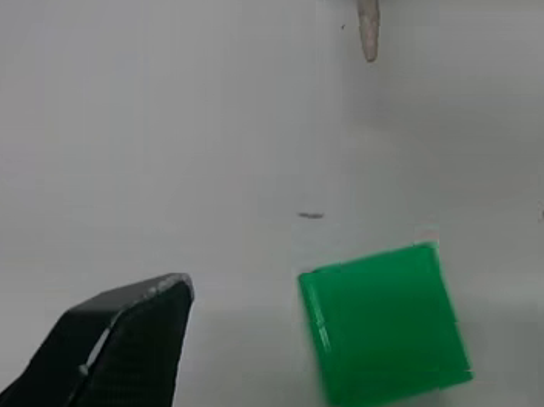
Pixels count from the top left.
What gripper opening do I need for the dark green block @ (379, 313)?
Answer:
Probably around 2.7 cm.
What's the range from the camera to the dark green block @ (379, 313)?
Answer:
It's about 11.9 cm away.
